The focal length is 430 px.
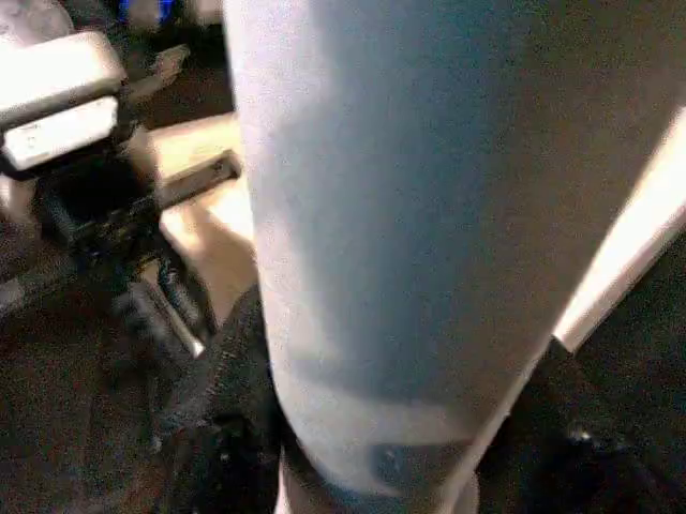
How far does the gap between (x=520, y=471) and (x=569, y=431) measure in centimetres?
1.2

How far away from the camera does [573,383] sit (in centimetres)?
7.4

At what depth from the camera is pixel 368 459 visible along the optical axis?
7.3 centimetres

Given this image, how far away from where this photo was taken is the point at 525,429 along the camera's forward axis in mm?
74

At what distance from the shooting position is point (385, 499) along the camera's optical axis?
0.262 ft

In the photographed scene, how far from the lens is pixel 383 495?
7.9 centimetres

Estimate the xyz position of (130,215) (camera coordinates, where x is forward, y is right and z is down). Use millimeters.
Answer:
(206, -105, -22)

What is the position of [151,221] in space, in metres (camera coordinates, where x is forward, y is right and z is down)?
(0.213, -0.098, -0.020)

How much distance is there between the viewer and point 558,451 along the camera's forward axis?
6.7 centimetres

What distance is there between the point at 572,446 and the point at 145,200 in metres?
0.207

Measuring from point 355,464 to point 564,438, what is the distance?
0.115ft

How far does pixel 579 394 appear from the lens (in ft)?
0.236

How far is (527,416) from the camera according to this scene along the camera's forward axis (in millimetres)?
74

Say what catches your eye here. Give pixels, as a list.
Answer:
- leg (397,215)
